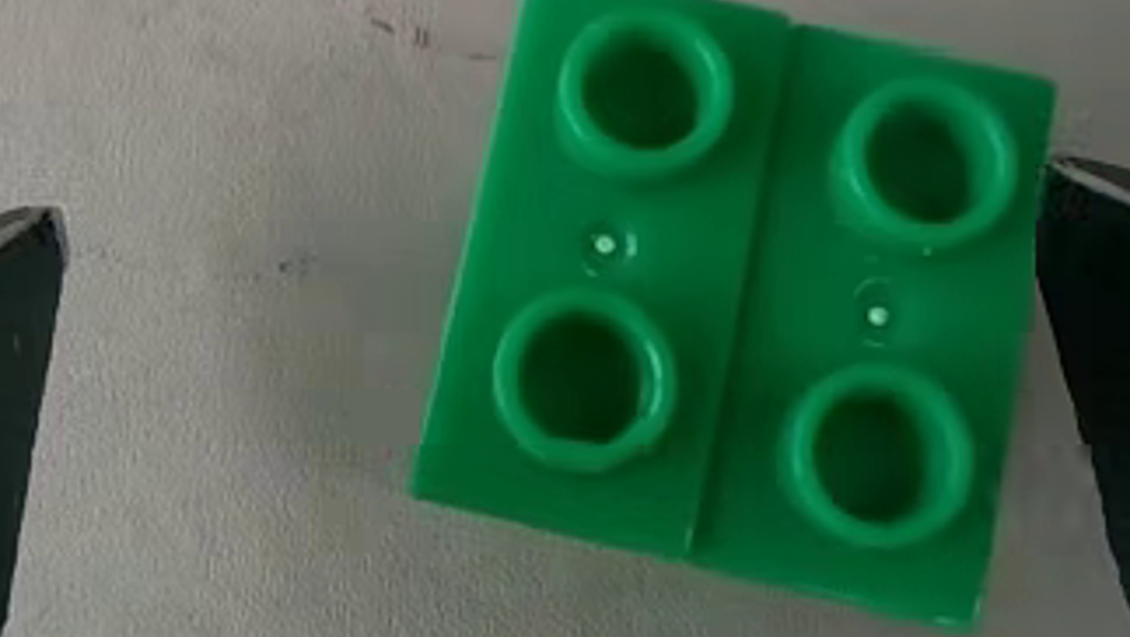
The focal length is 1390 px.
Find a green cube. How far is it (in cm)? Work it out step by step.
Position in the image: (743, 306)
Opposite edges: (469, 228), (1018, 356)
Size in the image = √((1018 - 469)² + (356 - 228)²) = 564 px
Real size ≈ 3.4 cm
Distance = focal length × real size / size in the image = 1390 × 3.4 / 564 = 8.4 cm
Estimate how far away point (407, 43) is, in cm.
11.2
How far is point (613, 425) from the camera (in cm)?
8.5
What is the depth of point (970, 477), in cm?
7.9
